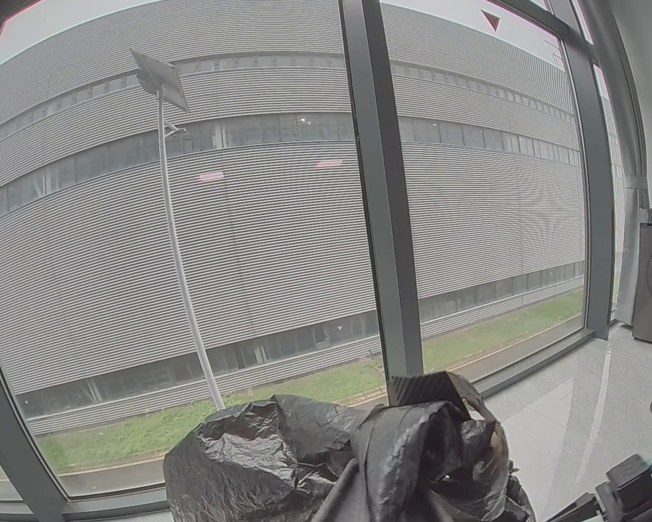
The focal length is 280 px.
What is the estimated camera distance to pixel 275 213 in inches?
32.05

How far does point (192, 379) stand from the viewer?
0.753 m

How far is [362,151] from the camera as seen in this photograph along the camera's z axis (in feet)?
2.825

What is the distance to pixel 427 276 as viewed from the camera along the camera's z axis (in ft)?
3.039

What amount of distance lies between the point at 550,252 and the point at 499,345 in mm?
562

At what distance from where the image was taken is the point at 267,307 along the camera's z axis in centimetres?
81.2

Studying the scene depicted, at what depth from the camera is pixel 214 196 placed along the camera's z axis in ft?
2.523

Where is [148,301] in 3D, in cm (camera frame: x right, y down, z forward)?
(-49.2, 9.3, 72.3)

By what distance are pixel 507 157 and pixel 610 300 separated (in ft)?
3.625

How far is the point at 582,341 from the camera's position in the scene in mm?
1218

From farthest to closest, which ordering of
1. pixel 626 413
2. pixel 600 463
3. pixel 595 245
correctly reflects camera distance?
pixel 595 245, pixel 626 413, pixel 600 463

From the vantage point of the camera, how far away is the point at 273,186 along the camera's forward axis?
2.662ft

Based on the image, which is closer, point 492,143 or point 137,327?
point 137,327

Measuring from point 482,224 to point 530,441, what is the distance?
2.772 ft

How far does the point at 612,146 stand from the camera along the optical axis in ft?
3.794

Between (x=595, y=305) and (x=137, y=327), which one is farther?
(x=595, y=305)

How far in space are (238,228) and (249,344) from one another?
12.95 inches

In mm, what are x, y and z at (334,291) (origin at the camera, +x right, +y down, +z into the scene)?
(24, 94, 864)

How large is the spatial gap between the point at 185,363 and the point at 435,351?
84.1 cm

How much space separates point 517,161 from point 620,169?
3.389 feet

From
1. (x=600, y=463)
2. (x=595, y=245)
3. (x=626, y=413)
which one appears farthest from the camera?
(x=595, y=245)

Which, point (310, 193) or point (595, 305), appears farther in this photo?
point (595, 305)

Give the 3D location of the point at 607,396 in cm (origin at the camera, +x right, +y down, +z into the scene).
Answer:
(121.7, 55.1, 75.1)
